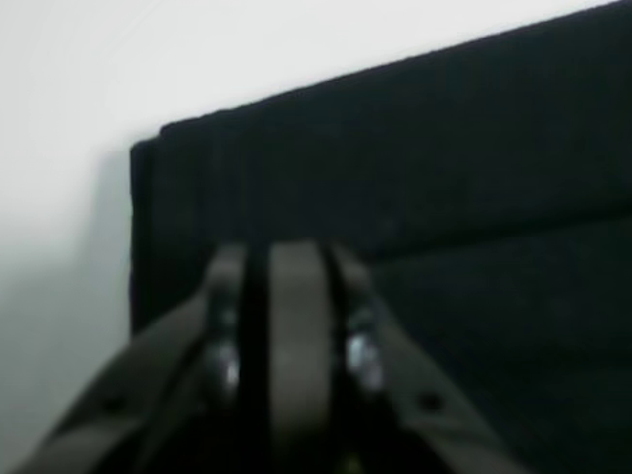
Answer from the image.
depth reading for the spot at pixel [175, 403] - 0.085m.
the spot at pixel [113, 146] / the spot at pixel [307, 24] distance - 0.062m.
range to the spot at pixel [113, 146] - 0.204m.
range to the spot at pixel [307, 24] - 0.192m.
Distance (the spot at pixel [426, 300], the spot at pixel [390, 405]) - 0.092m.
